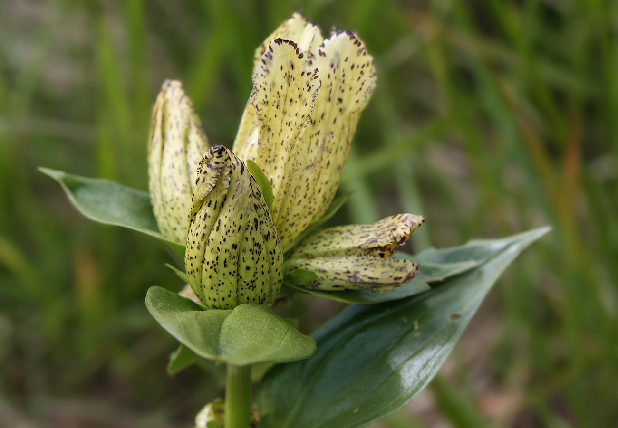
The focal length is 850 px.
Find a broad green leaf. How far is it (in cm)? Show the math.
Location: (384, 347)
Edge pixels: (261, 425), (547, 230)
Size in pixels = sqrt((547 - 261)**2 + (425 - 230)**2) = 346 px
Actual size ~ 5.8 cm
Depth = focal length * actual size / size in pixels = 850 * 5.8 / 346 = 14.2 cm
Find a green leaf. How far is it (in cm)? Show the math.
Location: (398, 293)
Edge pixels: (286, 284), (481, 260)
Size in pixels = sqrt((481 - 286)**2 + (284 - 260)**2) = 196 px
Actual size ~ 3.2 cm
Depth = focal length * actual size / size in pixels = 850 * 3.2 / 196 = 13.9 cm
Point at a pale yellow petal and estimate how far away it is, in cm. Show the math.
Location: (327, 133)
Edge pixels: (284, 246), (355, 35)
Size in pixels = sqrt((355 - 284)**2 + (246 - 35)**2) = 223 px
Actual size ~ 3.5 cm
Depth = focal length * actual size / size in pixels = 850 * 3.5 / 223 = 13.3 cm
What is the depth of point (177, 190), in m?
0.137
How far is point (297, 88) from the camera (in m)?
0.129
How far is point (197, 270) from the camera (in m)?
0.127
